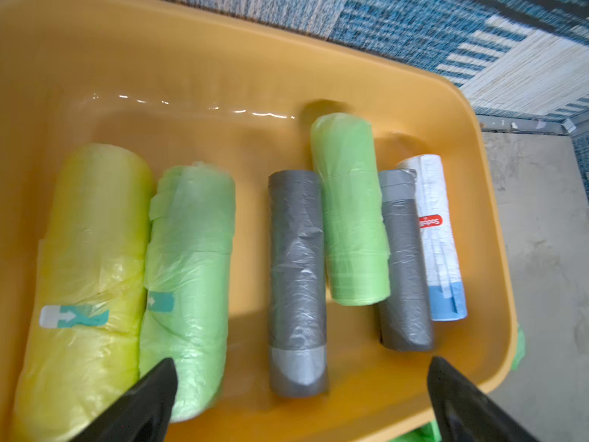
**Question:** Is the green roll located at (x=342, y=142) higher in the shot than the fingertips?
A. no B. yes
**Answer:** B

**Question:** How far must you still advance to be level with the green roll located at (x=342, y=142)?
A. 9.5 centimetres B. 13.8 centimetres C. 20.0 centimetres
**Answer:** B

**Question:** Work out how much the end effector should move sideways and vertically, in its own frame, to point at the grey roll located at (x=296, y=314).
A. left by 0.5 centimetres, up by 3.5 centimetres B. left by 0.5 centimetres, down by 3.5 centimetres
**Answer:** B

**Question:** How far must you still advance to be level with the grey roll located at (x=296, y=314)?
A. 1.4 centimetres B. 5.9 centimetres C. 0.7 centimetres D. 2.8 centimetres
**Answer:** B

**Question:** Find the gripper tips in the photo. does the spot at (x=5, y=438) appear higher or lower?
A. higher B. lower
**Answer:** B

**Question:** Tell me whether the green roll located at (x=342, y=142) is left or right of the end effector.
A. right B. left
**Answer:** A

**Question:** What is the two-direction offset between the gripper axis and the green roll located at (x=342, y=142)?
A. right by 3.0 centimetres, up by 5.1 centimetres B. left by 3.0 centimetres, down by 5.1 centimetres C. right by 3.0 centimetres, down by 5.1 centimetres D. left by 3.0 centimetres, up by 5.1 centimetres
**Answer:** A

